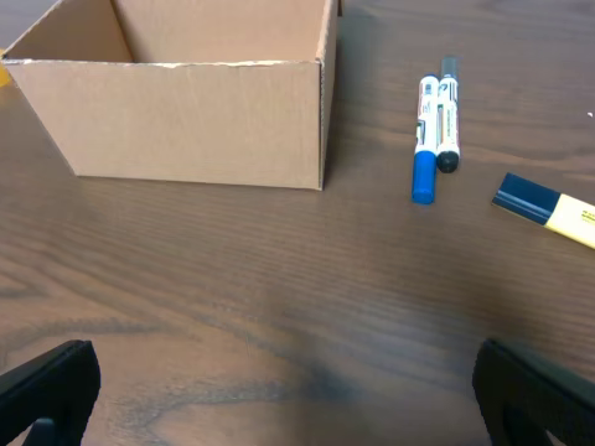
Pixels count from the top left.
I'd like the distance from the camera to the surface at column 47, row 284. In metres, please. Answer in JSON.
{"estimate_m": 0.244}
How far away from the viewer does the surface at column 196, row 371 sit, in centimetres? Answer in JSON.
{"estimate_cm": 20.9}
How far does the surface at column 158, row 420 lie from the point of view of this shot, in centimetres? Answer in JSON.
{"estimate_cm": 19.4}
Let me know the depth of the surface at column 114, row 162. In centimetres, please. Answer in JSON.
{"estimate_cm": 27.6}
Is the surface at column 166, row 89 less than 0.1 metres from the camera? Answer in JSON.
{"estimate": false}
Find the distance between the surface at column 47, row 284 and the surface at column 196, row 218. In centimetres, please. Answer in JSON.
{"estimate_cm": 10.1}
